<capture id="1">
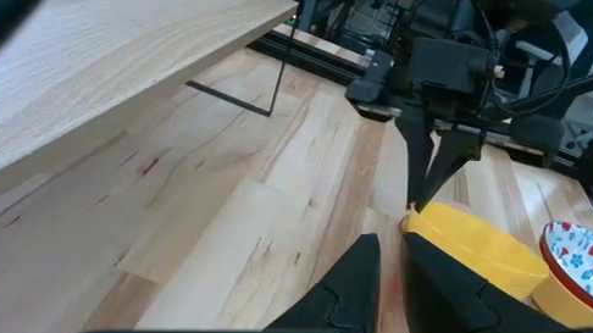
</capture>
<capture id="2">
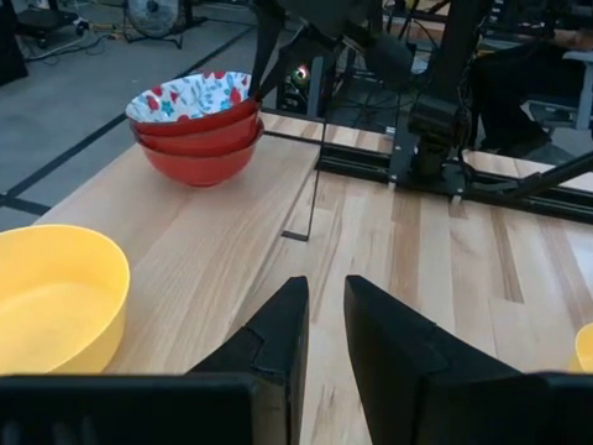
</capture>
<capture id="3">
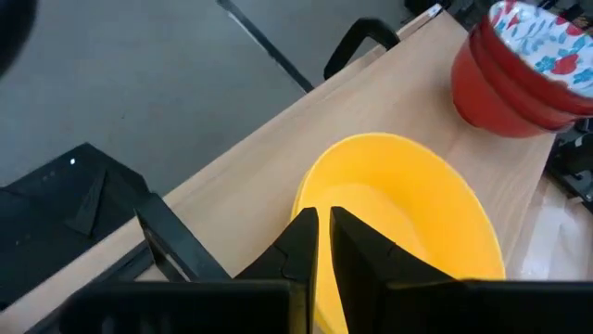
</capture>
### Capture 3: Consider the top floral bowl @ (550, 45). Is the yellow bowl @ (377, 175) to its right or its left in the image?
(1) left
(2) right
1

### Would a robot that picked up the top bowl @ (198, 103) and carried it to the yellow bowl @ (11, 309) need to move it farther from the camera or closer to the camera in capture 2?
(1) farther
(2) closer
2

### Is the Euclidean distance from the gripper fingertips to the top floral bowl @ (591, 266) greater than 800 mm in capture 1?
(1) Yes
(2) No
2

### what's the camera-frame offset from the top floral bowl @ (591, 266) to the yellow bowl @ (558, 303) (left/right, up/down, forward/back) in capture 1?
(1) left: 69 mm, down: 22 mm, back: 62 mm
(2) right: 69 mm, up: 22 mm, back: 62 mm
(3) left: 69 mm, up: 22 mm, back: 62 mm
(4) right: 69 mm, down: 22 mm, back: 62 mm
1

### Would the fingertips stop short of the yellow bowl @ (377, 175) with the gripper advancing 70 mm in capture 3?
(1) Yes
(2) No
1

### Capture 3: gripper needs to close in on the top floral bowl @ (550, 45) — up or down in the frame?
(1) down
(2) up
2

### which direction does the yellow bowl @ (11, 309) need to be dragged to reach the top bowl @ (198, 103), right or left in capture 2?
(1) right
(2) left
1

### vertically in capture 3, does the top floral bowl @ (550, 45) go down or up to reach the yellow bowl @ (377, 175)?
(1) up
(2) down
2

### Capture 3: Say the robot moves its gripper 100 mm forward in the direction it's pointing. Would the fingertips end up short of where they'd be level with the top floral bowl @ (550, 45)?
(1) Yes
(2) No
1

